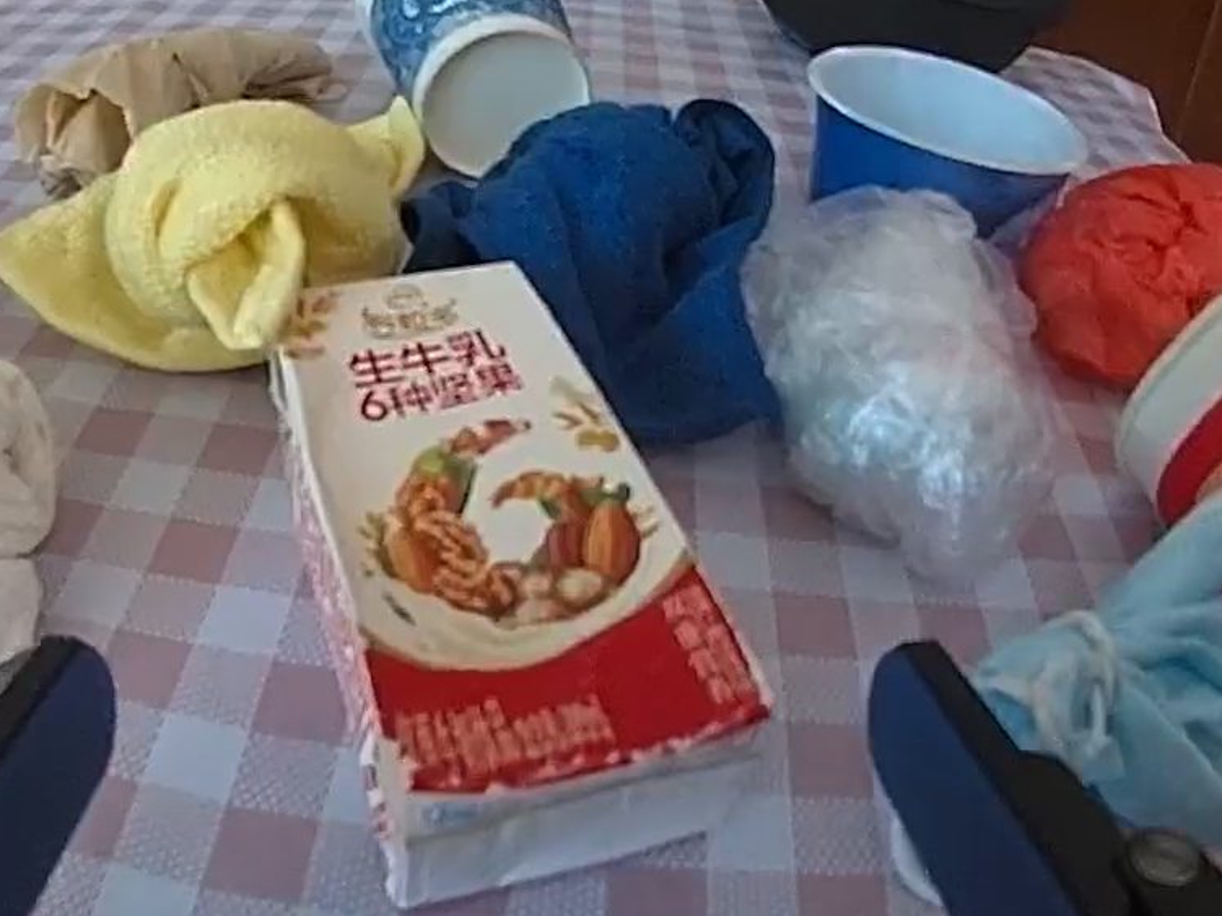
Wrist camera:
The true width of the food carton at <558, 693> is 5.2cm.
